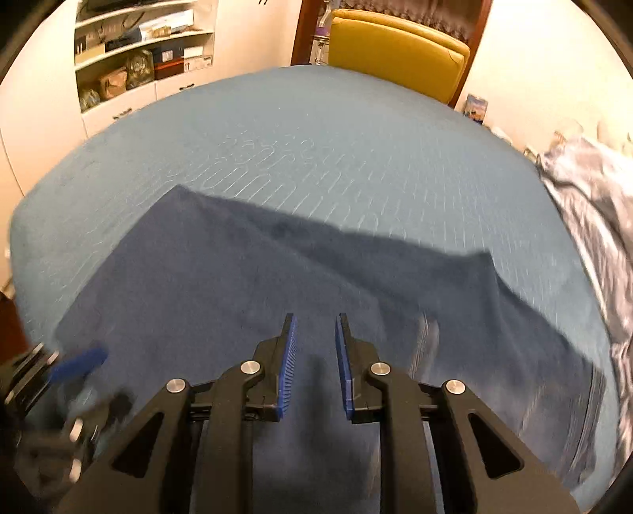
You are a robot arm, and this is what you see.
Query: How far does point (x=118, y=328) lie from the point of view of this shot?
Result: 12.2cm
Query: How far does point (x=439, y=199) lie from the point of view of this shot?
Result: 27.5cm
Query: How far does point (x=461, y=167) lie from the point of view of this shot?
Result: 36.9cm
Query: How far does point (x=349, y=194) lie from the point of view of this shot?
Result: 24.4cm
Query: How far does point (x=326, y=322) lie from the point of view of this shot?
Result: 15.6cm
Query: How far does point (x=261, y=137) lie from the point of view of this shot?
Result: 29.9cm
